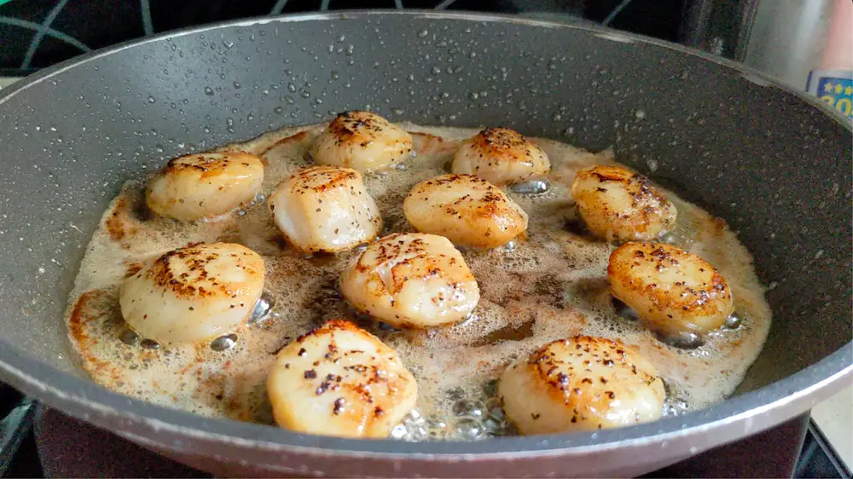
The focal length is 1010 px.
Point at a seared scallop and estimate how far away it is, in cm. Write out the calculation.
Pixel: (581, 387)
Opposite edges: (497, 392), (663, 383)
Apparent size = √((663 - 497)² + (392 - 383)²) = 166 px
Actual size ≈ 4.1 cm
Distance = focal length · actual size / apparent size = 1010 · 4.1 / 166 = 24.9 cm
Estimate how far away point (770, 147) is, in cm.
33.0
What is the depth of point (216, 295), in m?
0.275
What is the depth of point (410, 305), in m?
0.278
